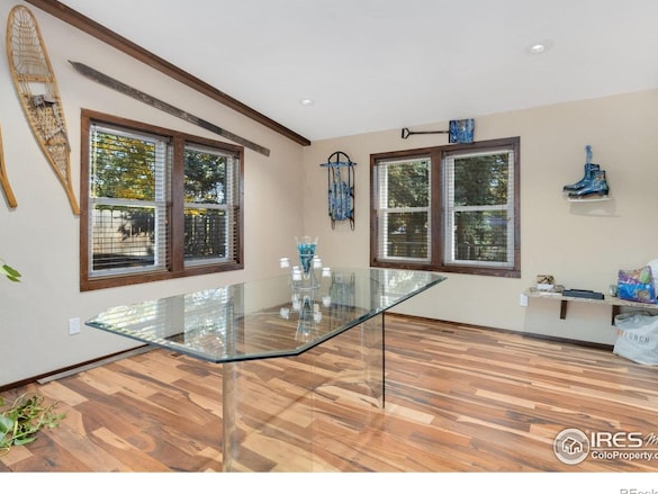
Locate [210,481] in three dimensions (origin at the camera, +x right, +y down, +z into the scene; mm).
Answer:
(-506, 1003, 1565)

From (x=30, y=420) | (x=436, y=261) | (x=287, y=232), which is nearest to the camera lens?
(x=30, y=420)

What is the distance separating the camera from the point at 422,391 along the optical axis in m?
2.50

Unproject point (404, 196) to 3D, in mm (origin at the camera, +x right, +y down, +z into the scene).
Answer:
(929, -624, 4459)

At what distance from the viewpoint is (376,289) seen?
2249mm

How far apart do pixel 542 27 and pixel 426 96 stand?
122 cm

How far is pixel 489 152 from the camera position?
386 cm

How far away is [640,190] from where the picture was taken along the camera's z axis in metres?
3.13

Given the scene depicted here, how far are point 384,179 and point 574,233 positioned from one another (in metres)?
2.13

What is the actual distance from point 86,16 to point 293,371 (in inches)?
123

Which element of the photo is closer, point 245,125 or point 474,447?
point 474,447

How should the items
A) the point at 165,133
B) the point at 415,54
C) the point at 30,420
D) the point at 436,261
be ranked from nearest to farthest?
the point at 30,420
the point at 415,54
the point at 165,133
the point at 436,261

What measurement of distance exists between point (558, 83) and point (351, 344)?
2.95m

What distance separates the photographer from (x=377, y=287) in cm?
233

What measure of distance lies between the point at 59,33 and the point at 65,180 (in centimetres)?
110

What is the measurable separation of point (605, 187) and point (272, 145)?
3559 mm

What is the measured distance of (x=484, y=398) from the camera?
238 centimetres

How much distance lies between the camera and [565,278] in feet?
11.4

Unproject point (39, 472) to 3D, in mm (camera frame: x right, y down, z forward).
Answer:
(-1332, 1037, 1689)

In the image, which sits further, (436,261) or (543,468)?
(436,261)

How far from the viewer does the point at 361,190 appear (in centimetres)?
467

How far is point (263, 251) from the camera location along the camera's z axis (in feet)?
15.0

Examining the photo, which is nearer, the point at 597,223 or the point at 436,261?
the point at 597,223
